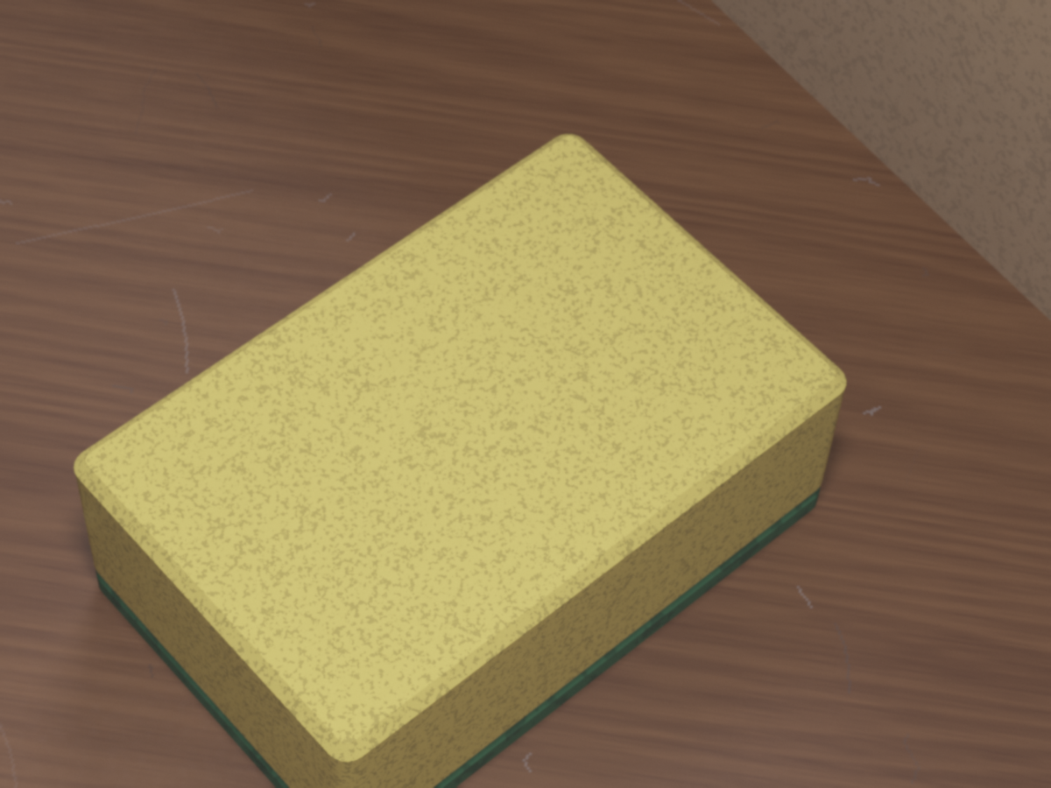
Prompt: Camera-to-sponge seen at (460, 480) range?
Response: approximately 41.7 centimetres

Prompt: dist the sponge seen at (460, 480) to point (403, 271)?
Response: approximately 4.2 centimetres

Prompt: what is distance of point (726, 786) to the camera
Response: approximately 43.2 centimetres

